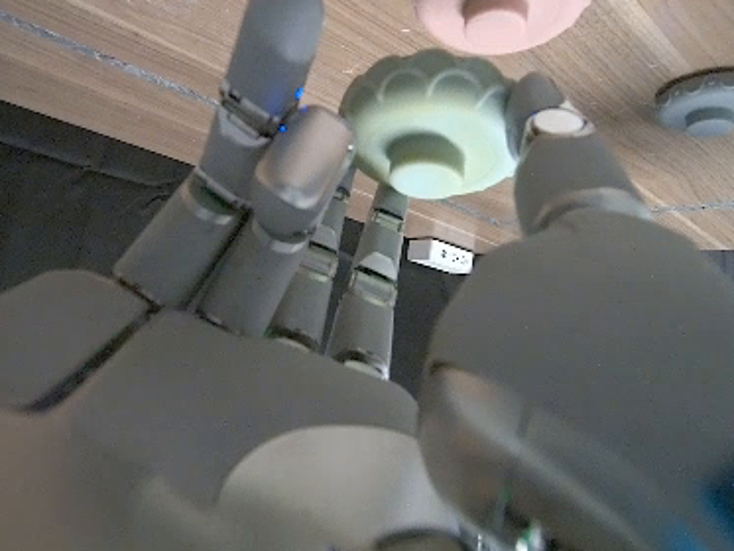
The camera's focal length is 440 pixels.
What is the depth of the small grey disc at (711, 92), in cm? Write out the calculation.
Physical span ≈ 4.6 cm
Edge pixels: (708, 70), (719, 134)
Apparent span = √((719 - 708)² + (134 - 70)²) = 65 px
Depth = focal length × physical span / apparent span = 440 × 4.6 / 65 = 31.1 cm
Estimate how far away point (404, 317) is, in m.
0.95
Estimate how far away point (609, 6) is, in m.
0.25
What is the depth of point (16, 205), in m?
0.58
